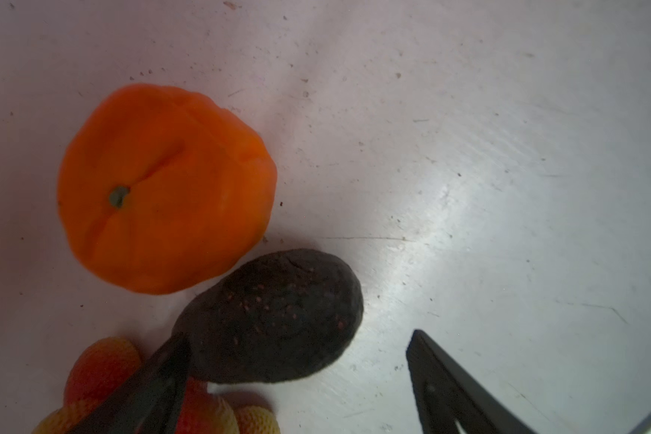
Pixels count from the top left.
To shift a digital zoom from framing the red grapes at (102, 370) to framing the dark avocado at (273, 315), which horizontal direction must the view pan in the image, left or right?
right
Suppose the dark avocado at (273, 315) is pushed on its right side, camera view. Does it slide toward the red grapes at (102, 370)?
yes
